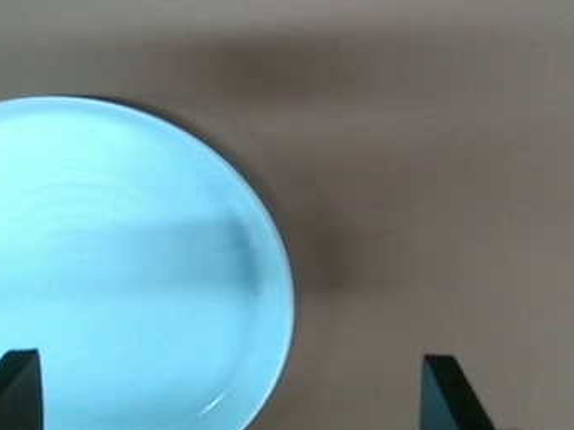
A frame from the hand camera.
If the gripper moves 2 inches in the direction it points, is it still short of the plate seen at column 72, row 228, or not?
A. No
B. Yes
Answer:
B
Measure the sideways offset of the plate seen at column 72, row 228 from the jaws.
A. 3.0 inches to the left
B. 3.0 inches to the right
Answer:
A
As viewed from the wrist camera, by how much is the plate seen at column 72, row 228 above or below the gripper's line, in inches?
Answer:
0.3 inches up
